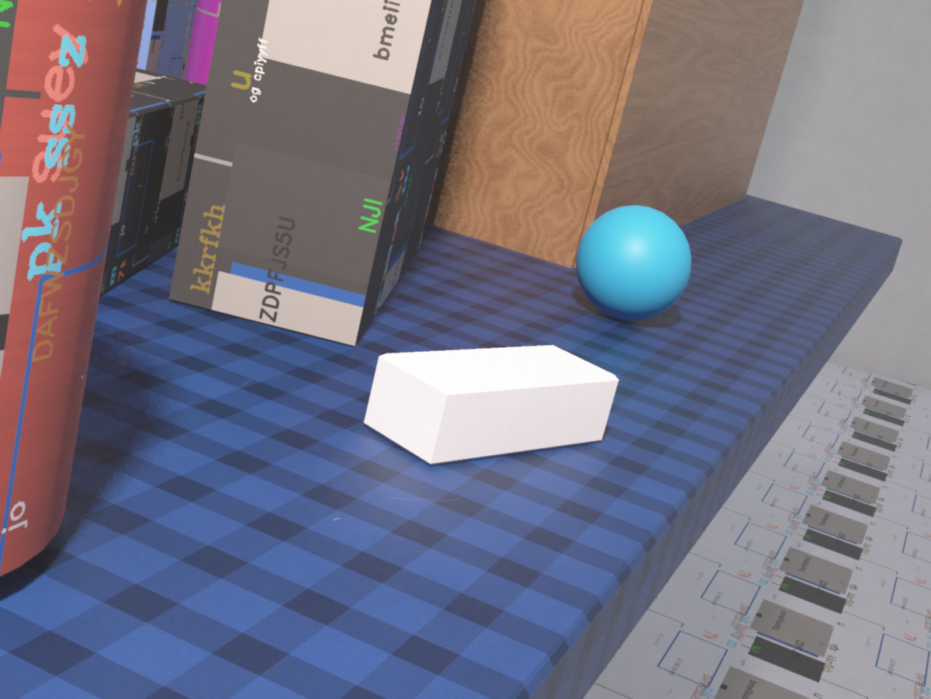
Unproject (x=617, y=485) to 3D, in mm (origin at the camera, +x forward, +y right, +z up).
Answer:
(330, 39, -35)

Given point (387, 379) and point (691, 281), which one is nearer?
point (387, 379)

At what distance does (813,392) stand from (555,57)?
276.3cm

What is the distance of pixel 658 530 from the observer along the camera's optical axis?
31.0cm

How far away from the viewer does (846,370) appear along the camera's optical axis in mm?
3528

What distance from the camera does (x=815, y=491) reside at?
8.055ft

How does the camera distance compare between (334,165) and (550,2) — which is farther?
(550,2)

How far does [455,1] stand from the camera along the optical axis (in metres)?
0.436

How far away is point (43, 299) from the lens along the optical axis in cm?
19.3

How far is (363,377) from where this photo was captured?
0.366 m

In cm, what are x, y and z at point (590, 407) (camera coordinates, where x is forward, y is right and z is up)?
(35.0, 3.4, -1.6)

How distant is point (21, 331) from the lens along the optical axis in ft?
0.625

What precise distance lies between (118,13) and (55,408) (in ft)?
0.208

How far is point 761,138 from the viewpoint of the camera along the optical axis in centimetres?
103.0

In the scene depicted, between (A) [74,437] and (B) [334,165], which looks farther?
(B) [334,165]

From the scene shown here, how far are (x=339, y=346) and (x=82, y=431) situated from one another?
0.117 metres

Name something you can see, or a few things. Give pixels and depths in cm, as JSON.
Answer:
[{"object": "block", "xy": [488, 401], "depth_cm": 31.7}]

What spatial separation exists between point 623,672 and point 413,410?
4.433 feet
